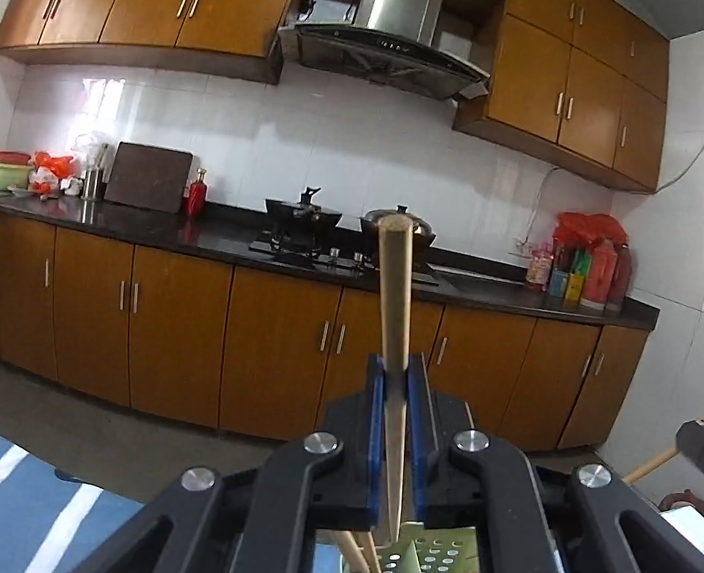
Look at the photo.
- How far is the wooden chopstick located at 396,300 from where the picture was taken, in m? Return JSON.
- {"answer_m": 0.10}
